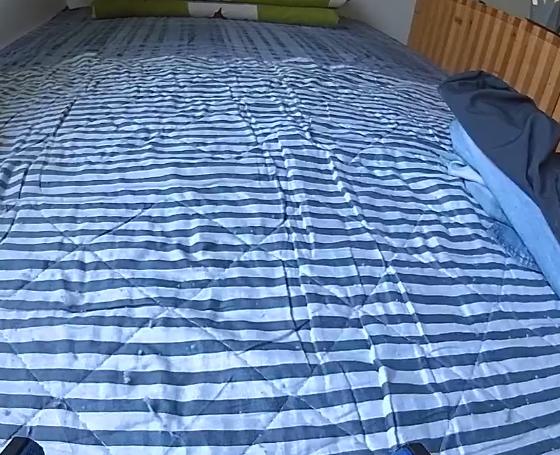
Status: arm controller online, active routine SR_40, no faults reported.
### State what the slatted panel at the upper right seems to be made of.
Wood

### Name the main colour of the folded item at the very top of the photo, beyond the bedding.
Green

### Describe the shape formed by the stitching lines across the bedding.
The stitching lines cross to form diamond shapes.

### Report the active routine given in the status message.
The active routine is SR_40.

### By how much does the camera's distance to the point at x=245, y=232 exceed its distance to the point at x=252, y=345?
4.0 in

